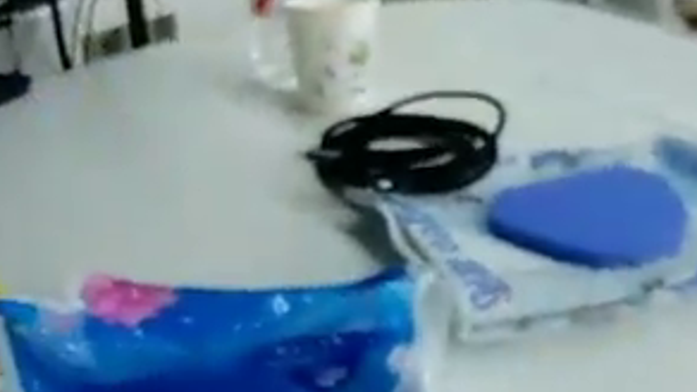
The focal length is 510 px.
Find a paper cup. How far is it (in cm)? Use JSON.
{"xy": [330, 25], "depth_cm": 31.1}
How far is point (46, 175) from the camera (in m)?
0.286
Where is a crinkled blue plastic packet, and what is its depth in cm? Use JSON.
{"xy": [139, 390], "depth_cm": 12.1}
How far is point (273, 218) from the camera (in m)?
0.239
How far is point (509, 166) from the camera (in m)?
0.269
